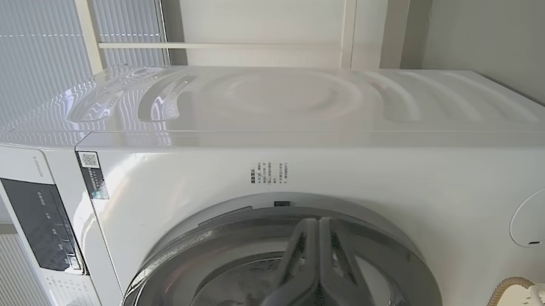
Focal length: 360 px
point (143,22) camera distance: 110.6 cm
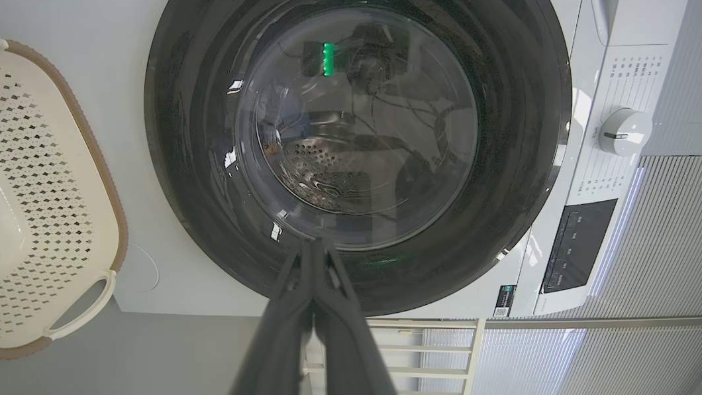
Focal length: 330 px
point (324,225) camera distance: 44.7 cm
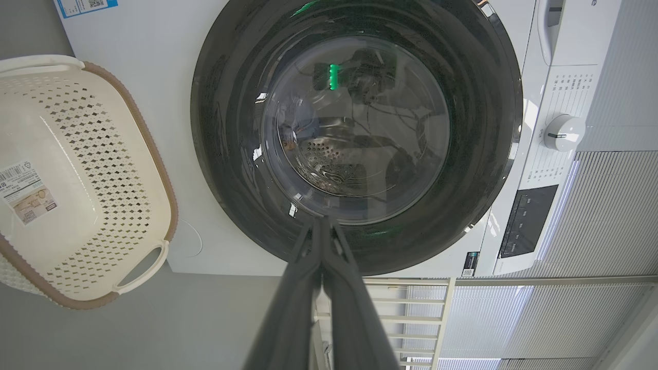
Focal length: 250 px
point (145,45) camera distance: 35.0 cm
